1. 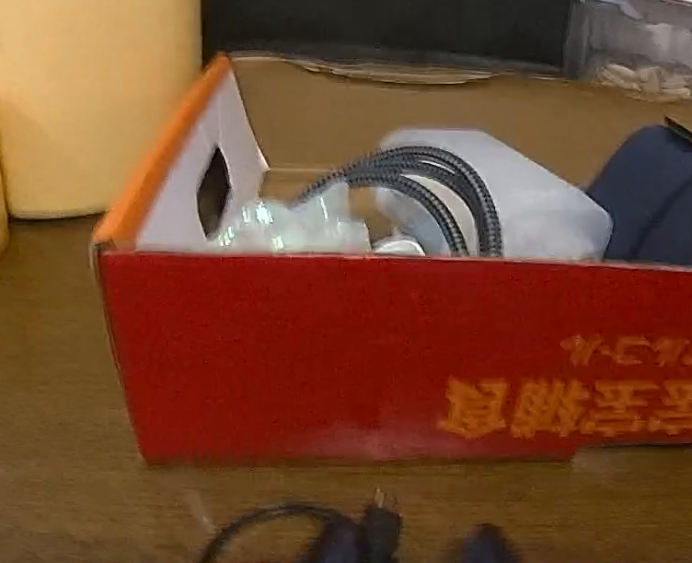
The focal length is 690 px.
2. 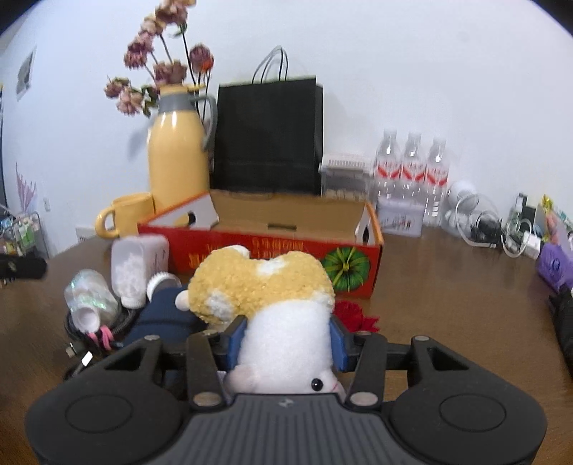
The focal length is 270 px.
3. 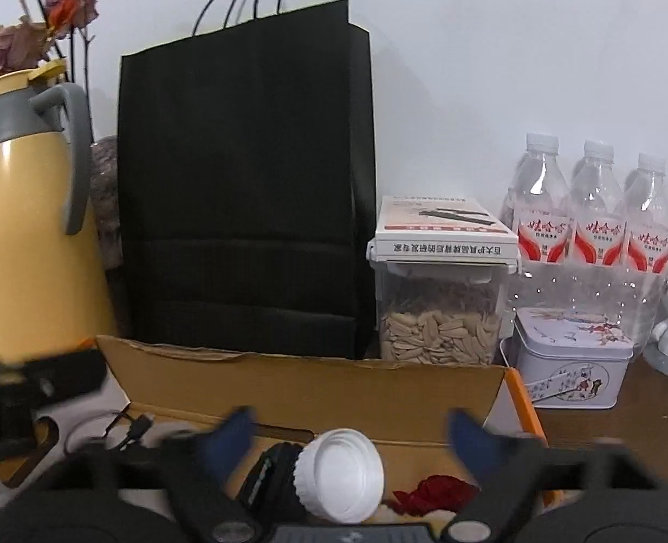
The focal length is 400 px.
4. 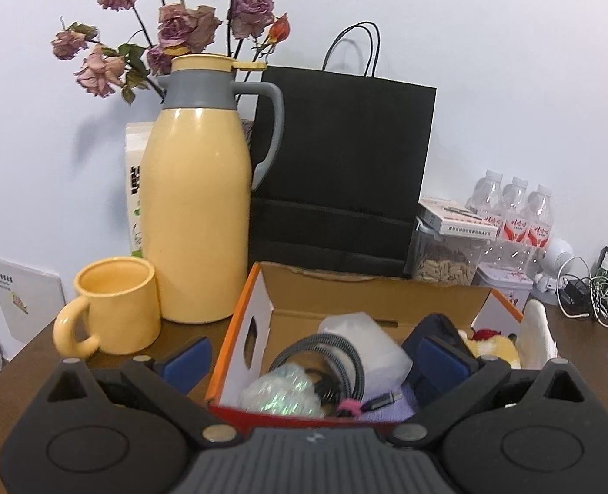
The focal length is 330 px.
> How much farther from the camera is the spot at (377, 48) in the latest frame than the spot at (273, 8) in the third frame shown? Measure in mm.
77 millimetres
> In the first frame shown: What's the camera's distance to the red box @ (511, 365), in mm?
Around 175 millimetres
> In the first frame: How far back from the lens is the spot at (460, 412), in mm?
Around 184 millimetres
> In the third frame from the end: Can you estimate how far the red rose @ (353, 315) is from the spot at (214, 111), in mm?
Around 477 millimetres
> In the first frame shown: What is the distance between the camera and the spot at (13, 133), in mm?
Around 316 millimetres
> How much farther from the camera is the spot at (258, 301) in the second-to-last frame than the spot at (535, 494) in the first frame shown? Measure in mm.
179 millimetres
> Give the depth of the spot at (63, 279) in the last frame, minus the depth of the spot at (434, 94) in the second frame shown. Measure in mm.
209 millimetres
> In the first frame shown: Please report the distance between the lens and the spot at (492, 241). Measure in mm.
Around 227 millimetres
